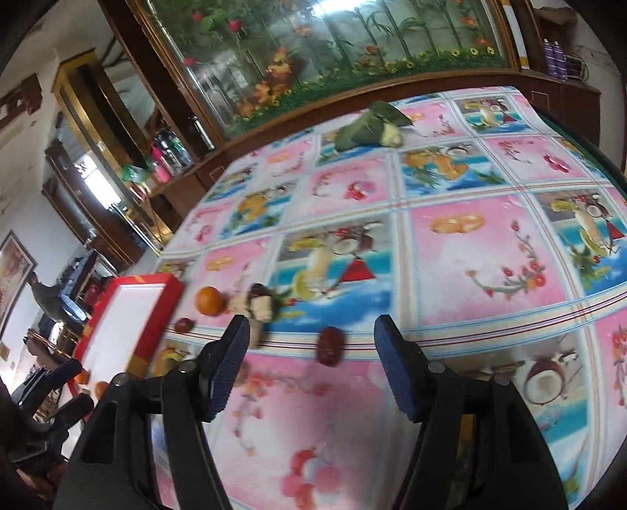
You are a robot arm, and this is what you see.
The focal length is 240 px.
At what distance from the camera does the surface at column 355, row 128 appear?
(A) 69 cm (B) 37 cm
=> B
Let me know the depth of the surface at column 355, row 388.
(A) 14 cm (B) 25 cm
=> A
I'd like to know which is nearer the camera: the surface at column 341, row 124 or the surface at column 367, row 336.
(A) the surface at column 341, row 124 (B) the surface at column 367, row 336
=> B
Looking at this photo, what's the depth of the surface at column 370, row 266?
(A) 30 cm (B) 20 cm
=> B
